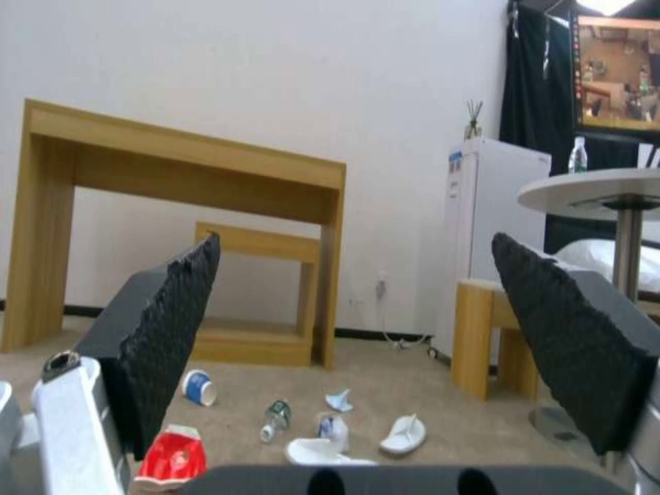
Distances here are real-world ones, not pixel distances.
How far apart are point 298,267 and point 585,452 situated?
1.673m

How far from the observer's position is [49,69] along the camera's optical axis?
1950 millimetres

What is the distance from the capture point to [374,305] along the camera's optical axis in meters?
2.450

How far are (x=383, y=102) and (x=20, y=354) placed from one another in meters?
2.318

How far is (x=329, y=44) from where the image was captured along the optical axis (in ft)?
7.786

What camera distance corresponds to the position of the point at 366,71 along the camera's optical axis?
2.444m

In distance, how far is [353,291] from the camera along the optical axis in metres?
2.410

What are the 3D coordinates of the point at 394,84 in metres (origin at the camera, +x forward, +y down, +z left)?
(2.503, -0.929, -0.485)

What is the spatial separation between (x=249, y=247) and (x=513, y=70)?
2449 millimetres

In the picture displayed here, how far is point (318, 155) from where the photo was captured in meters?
2.350

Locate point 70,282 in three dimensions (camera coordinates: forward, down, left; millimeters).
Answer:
(1978, 154, 1556)

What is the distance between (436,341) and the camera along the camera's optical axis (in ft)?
7.122

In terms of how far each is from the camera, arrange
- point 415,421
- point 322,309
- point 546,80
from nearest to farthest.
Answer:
point 415,421 < point 322,309 < point 546,80

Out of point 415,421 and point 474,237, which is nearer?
point 415,421

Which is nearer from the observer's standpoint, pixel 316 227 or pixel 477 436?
pixel 477 436

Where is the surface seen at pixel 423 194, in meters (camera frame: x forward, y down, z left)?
(2.563, -0.312, -0.723)

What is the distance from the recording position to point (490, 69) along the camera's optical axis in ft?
8.939

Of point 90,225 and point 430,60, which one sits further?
point 430,60

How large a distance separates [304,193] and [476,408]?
3.995 feet

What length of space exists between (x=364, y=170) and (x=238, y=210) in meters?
0.979

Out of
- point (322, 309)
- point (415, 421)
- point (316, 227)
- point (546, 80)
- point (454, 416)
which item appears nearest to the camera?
point (415, 421)

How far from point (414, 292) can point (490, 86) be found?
4.734 ft

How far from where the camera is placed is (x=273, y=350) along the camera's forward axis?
1642 millimetres
